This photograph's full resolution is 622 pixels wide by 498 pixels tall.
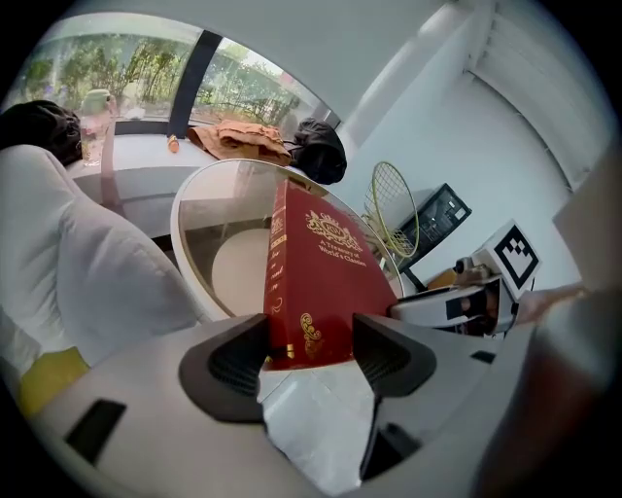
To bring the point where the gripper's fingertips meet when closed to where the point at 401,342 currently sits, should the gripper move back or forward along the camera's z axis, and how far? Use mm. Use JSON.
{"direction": "back", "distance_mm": 63}

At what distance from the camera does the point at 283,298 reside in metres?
0.091

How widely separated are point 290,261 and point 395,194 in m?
1.958

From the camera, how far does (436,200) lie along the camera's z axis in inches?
44.58

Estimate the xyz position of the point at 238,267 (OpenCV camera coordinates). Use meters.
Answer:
(-0.229, 0.072, 0.430)

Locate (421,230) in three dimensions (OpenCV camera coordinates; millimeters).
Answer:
(1108, -151, 1284)

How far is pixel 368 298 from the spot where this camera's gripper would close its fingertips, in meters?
0.045

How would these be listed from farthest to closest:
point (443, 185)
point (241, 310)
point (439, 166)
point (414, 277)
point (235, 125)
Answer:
point (414, 277) > point (439, 166) > point (443, 185) > point (235, 125) > point (241, 310)

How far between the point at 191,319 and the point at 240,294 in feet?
0.641

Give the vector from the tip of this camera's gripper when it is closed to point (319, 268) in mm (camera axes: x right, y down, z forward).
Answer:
(-2, -35, 2)

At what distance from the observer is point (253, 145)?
0.471 meters

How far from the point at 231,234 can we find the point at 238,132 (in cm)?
38.5

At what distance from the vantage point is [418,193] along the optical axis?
4.850 ft

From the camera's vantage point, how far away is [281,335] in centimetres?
7.7

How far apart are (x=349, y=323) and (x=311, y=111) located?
138.7cm

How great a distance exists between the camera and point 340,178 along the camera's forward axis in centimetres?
88.5

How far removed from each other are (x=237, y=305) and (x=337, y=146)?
2.643 feet

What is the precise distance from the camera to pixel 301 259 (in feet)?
0.359

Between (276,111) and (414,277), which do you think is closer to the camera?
(276,111)

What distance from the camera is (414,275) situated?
1.749 meters

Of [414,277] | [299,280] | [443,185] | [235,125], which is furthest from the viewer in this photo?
[414,277]

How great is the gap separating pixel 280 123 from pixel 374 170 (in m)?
0.817

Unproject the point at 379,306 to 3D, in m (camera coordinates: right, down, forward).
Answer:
(0.065, 0.059, 0.127)

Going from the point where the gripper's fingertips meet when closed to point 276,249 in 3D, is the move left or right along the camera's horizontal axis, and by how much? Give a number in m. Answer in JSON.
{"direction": "left", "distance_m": 0.035}

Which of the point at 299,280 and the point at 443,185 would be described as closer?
the point at 299,280

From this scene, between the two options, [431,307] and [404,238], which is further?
[404,238]

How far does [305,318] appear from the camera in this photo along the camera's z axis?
0.290 feet
